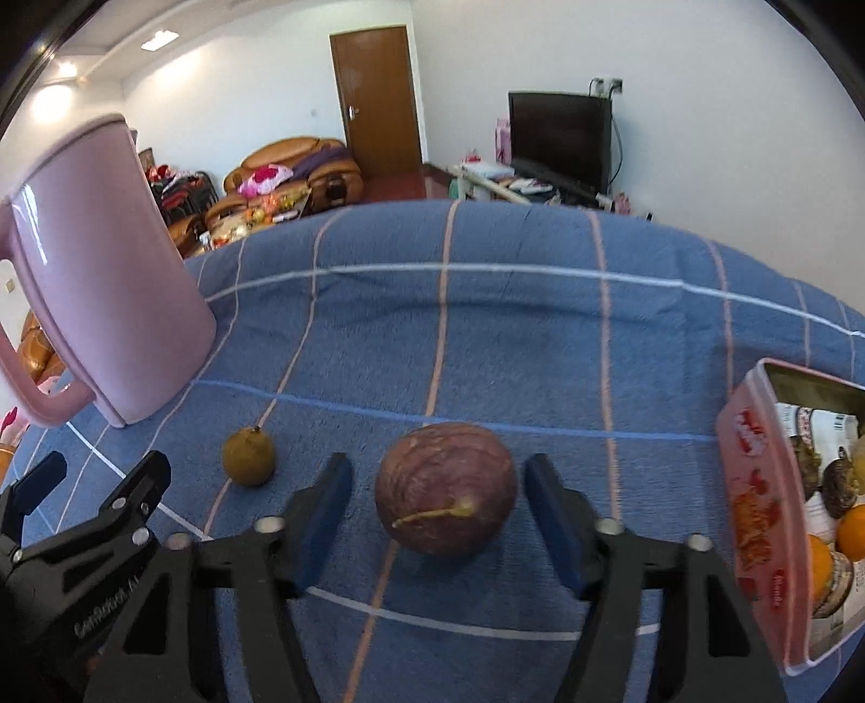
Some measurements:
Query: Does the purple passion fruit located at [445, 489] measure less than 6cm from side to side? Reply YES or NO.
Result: YES
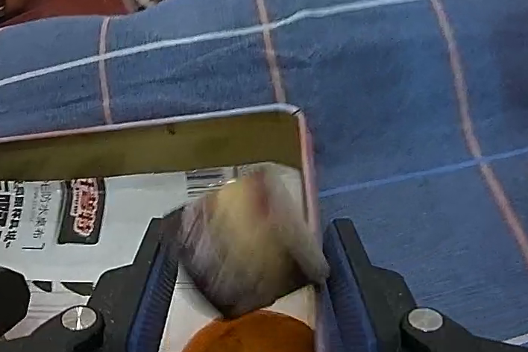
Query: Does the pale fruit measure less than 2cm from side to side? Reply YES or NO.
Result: NO
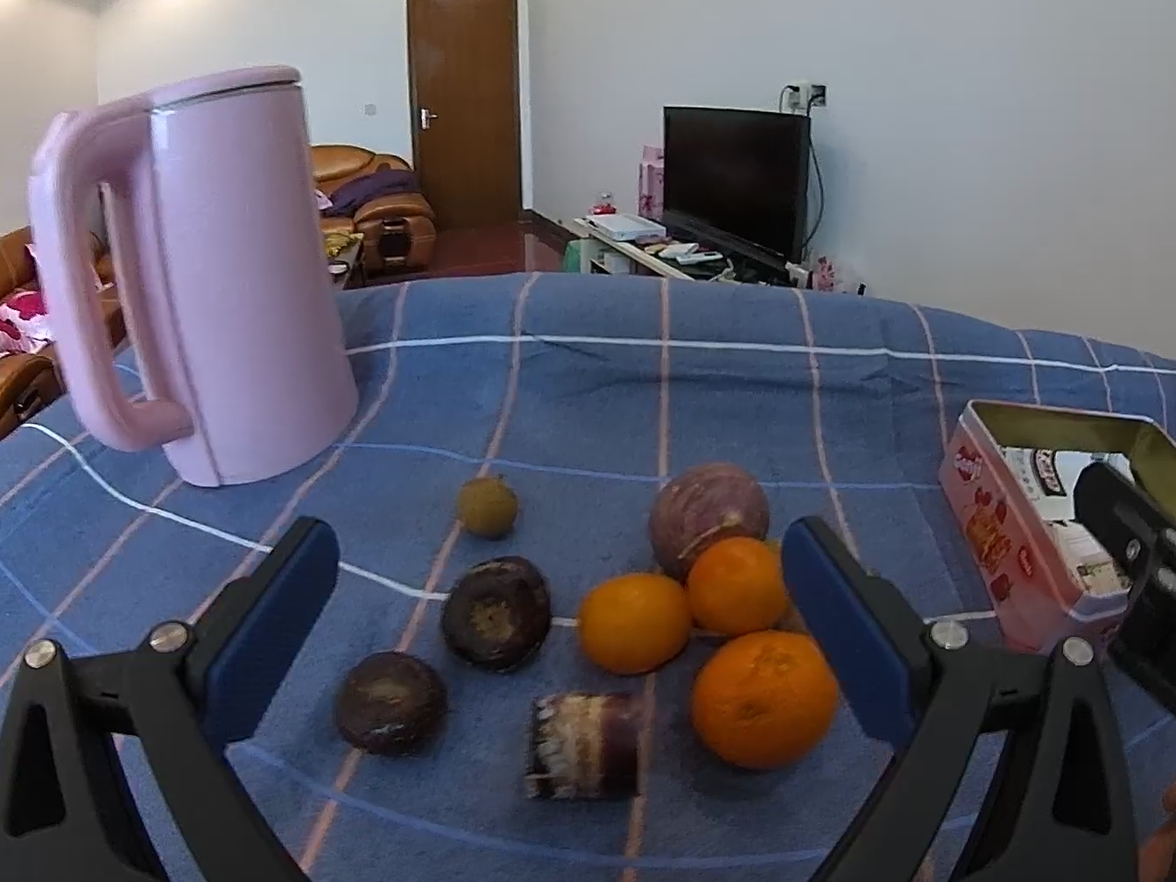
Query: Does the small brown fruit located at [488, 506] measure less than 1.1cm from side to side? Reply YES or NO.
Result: NO
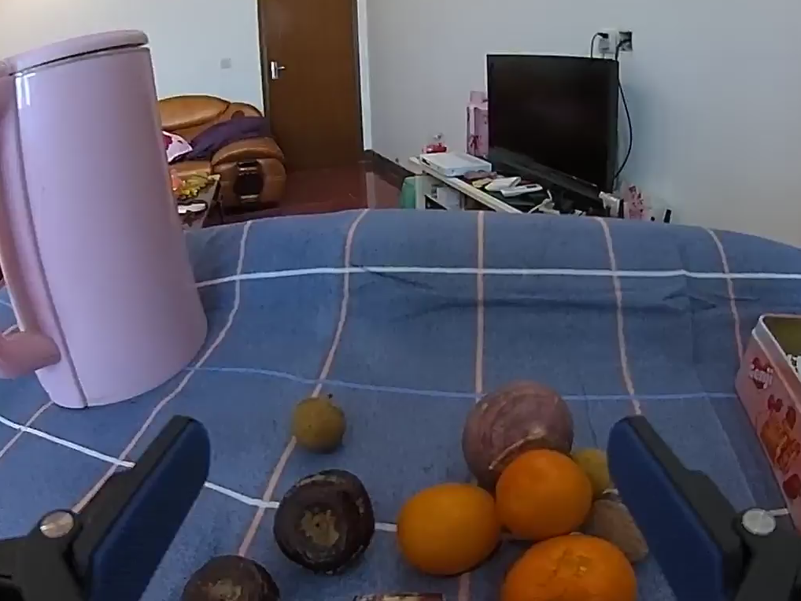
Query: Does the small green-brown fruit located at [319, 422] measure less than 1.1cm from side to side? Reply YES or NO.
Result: NO
